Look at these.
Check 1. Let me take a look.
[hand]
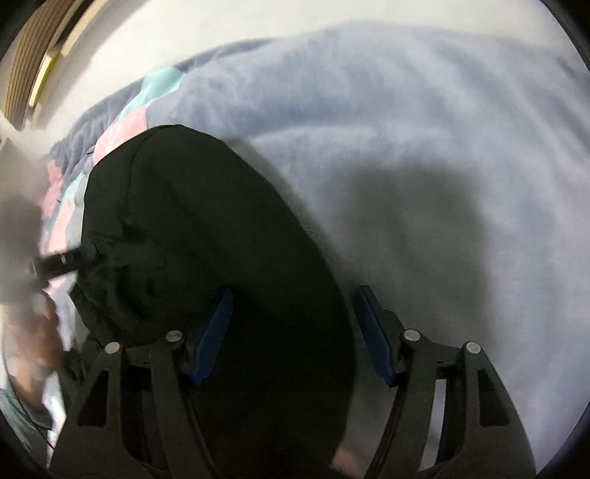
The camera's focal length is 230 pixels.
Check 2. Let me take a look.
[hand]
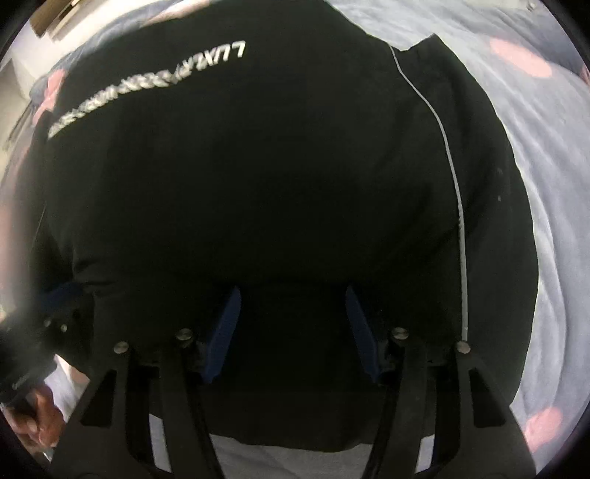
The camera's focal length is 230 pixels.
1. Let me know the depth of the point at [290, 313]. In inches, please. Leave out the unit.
4.6
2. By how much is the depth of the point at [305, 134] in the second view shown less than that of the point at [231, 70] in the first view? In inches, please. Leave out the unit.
4.1
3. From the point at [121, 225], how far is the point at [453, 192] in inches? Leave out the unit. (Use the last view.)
9.5
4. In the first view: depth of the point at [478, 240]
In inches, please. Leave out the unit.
4.7
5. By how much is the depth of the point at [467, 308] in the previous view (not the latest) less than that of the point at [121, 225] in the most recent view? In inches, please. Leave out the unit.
1.0
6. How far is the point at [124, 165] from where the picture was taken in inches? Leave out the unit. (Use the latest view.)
5.8
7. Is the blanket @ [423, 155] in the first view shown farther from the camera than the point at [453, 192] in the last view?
Yes.
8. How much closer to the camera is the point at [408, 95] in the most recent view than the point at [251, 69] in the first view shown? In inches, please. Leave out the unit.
3.3
